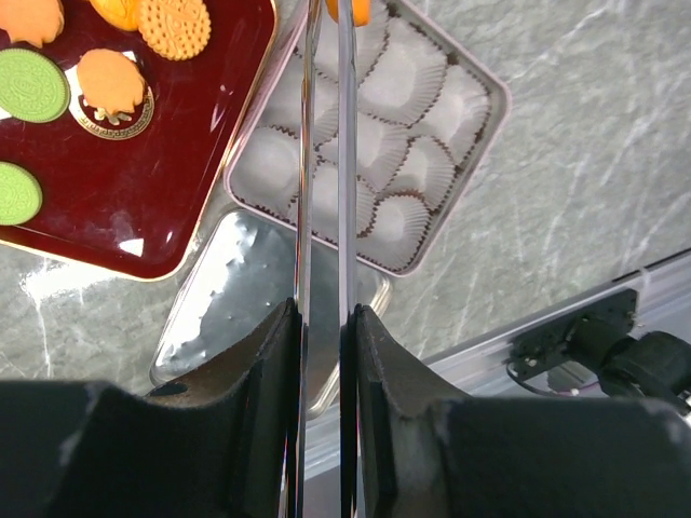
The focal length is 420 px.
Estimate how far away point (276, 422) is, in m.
0.10
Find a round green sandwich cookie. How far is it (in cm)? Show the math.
Position in the image: (35, 86)
Endpoints: (35, 52), (35, 122)
Apparent size = 122 − 52 = 70 px
True size ≈ 4.4 cm
Distance from the camera = focal length × true size / apparent size = 420 × 4.4 / 70 = 26.4 cm
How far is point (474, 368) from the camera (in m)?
0.52
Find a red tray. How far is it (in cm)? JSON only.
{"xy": [123, 200], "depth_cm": 32.2}
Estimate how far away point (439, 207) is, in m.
0.38
